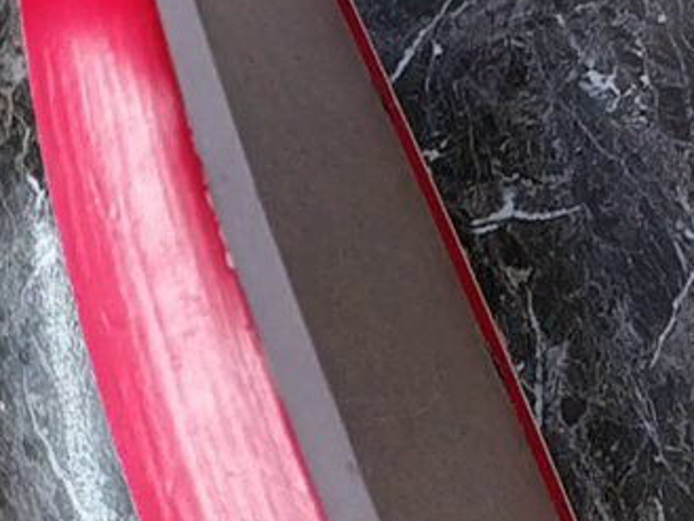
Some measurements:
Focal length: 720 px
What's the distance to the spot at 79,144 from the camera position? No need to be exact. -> It's about 9 centimeters away.
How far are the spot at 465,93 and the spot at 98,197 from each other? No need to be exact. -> About 40 centimeters, straight-line.
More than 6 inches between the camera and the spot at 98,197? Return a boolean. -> false
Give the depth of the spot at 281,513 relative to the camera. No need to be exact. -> About 7 centimeters from the camera.
